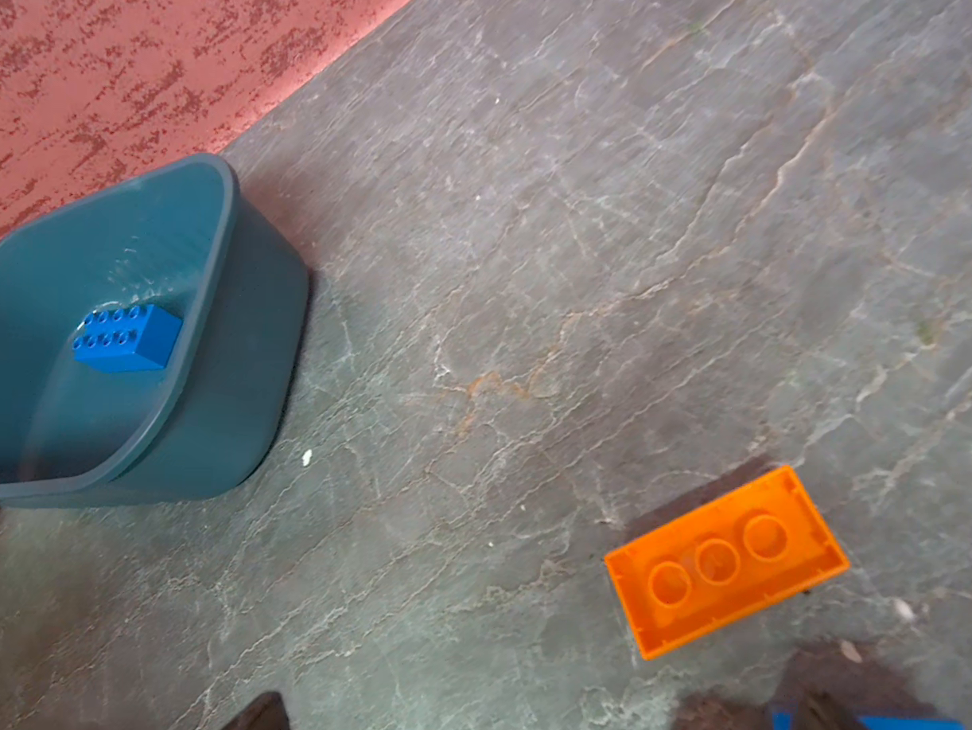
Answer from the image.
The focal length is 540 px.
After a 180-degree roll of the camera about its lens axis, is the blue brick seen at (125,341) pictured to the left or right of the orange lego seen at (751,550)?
right

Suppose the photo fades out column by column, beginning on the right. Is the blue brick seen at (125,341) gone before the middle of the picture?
no

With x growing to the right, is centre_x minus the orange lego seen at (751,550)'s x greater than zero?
no

